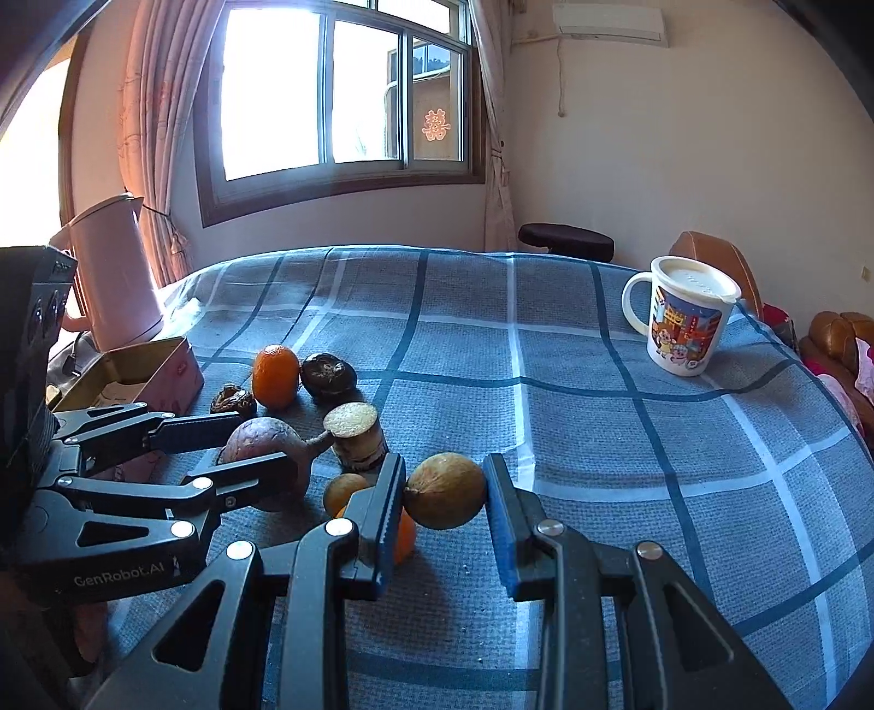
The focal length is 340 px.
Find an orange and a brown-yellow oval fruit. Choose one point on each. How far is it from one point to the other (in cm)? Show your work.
Orange: pixel (277, 366), depth ≈ 22.1 cm
Brown-yellow oval fruit: pixel (444, 494), depth ≈ 10.0 cm
Gap in the image plane ≈ 12.6 cm
Depth gap = 22.1 − 10.0 = 12.1 cm
Straight-line distance = √(gap in the image plane² + depth gap²) = √(12.6² + 12.1²) = 17.5 cm
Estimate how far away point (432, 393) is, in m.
0.252
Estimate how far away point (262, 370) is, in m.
0.219
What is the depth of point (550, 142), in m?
1.863
